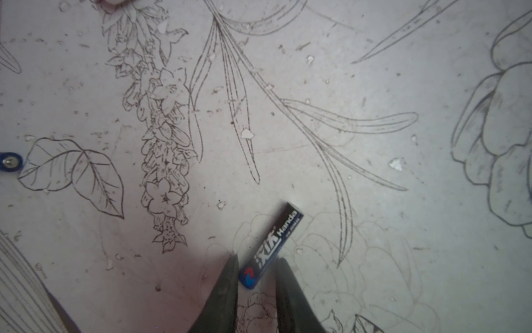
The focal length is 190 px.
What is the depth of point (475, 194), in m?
0.089
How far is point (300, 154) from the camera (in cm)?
9.5
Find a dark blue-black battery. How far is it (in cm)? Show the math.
Position in the image: (252, 271)
Edges: (242, 284), (296, 208)
Apparent size = sqrt((296 - 242)**2 + (284 - 208)**2) = 93 px
Real size ~ 4.5 cm
Depth = focal length * real size / apparent size = 190 * 4.5 / 93 = 9.2 cm
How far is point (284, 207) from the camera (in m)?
0.096
